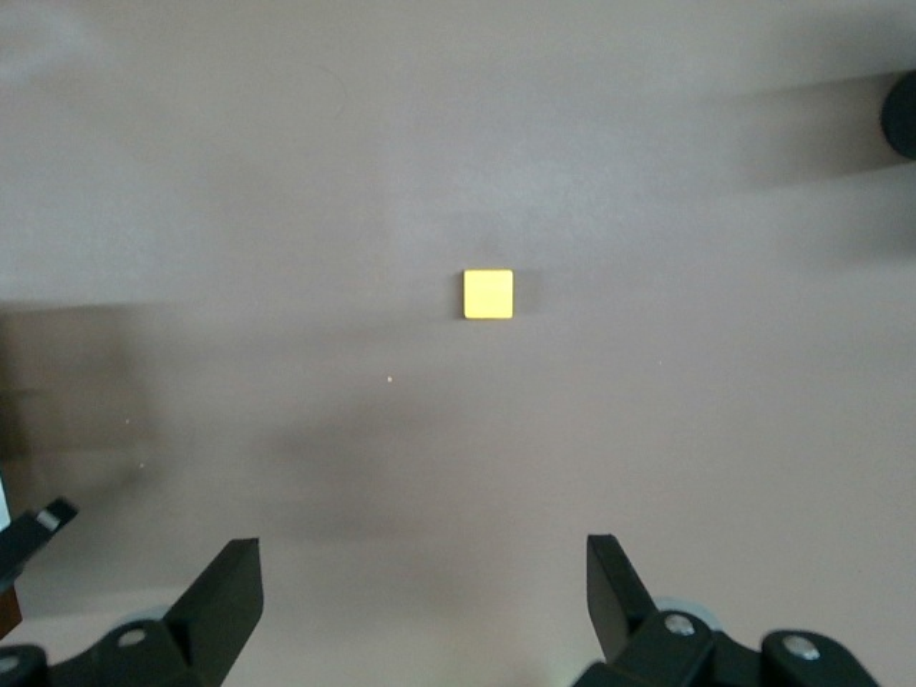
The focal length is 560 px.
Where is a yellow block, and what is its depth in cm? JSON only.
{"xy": [488, 286], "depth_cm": 57.4}
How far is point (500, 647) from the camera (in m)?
0.695
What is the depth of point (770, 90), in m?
0.584
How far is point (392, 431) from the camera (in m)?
0.648
